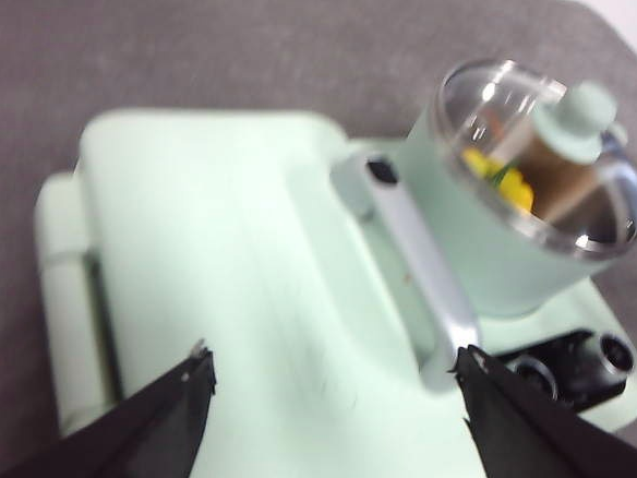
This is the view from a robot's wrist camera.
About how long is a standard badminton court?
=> About 13.4 metres
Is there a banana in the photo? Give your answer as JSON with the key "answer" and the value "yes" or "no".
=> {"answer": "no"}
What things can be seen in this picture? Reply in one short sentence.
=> There is a pale green appliance with a grey handle, a pale green pot with a clear lid, black knobs, and two dark gripper fingers on a dark surface.
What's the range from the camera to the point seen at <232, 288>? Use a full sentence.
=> Relative to the camera, the point seen at <232, 288> sits at a depth of 24.7 cm.
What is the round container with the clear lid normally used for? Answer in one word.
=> Cooking
